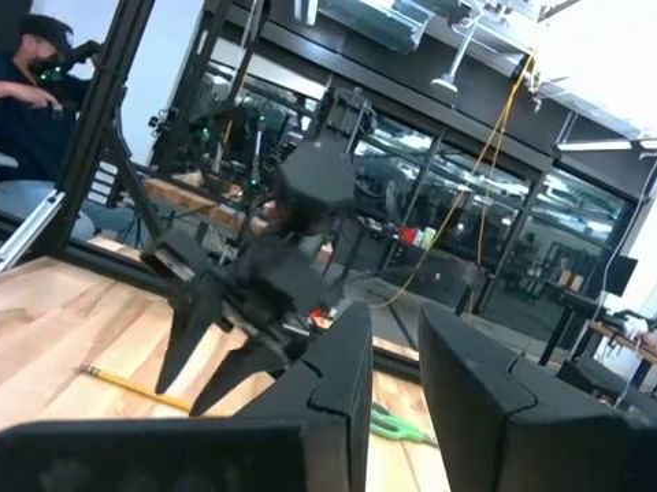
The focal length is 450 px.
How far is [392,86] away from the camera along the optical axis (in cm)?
425.2

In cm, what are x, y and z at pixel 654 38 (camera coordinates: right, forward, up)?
(237.1, 302.5, 150.9)

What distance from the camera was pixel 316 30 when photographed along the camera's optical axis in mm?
4167

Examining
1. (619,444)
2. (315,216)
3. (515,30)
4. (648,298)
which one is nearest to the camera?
(619,444)

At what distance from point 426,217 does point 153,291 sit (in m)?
3.905

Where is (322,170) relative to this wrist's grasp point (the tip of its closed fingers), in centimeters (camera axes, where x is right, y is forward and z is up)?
(-2.3, 25.9, 8.0)

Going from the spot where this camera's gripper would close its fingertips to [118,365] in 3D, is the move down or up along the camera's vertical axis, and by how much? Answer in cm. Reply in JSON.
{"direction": "down", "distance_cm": 12.0}

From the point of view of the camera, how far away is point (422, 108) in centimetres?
429.1

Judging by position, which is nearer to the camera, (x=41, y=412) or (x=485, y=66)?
(x=41, y=412)

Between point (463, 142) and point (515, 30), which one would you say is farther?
point (463, 142)

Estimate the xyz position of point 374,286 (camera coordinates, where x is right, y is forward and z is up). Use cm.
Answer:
(44.7, 427.1, -38.4)

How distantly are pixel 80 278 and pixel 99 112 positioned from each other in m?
0.254

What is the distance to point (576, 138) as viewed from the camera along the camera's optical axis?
4.389 m

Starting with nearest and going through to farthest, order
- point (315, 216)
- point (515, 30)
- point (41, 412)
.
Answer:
point (315, 216)
point (41, 412)
point (515, 30)

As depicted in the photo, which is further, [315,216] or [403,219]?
[403,219]

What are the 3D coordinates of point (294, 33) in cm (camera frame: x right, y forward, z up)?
(-30.6, 415.9, 198.3)

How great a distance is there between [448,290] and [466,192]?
1.013 metres

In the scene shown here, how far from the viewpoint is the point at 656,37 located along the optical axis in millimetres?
3005

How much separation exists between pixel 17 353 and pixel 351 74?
4.163 metres

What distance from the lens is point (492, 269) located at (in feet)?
14.734

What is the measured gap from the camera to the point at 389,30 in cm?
397.4

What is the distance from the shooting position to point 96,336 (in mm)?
571

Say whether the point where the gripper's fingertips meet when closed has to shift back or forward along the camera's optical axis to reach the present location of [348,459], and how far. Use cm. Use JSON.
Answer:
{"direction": "back", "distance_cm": 5.2}

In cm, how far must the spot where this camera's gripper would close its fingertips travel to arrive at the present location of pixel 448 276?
433.2

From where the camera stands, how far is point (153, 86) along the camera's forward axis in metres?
3.639

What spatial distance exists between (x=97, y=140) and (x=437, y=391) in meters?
0.750

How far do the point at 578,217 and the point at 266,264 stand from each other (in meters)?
4.911
